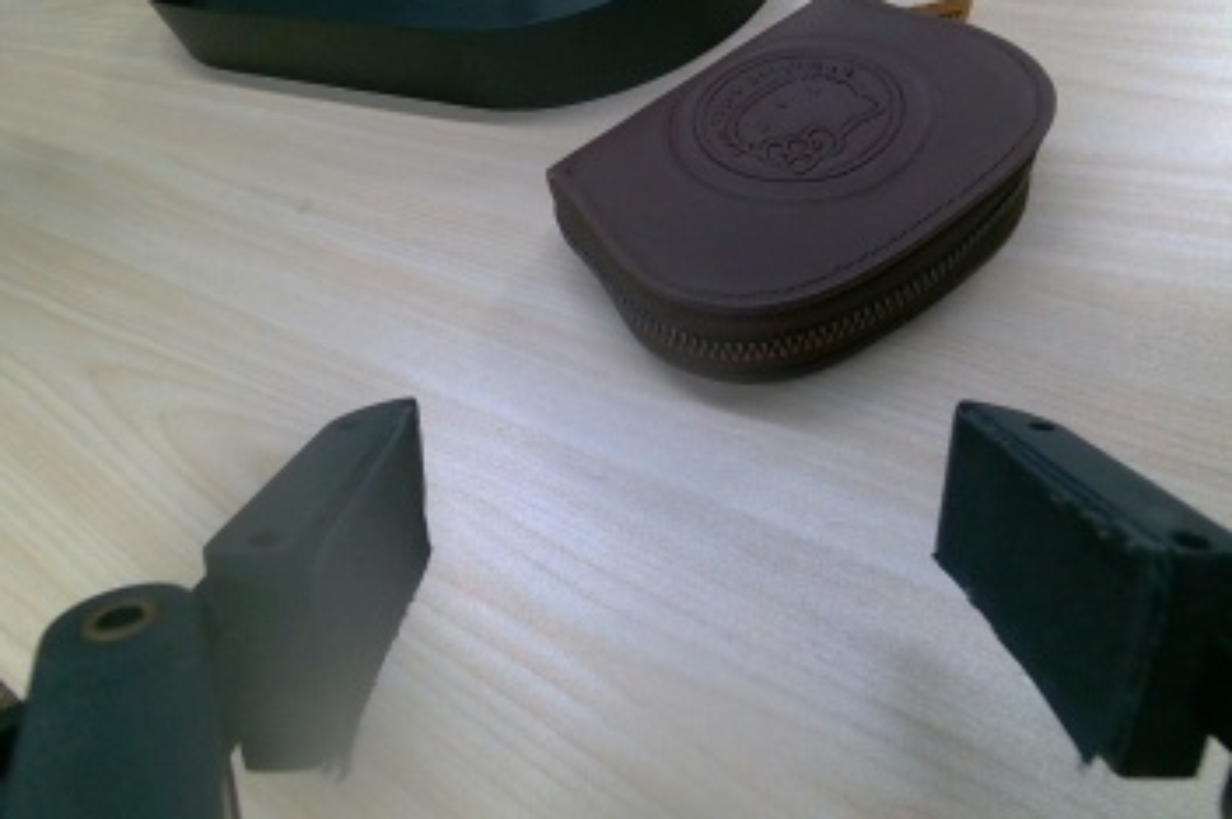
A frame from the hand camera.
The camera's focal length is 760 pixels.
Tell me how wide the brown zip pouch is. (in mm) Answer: 107
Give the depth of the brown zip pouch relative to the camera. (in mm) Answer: 162
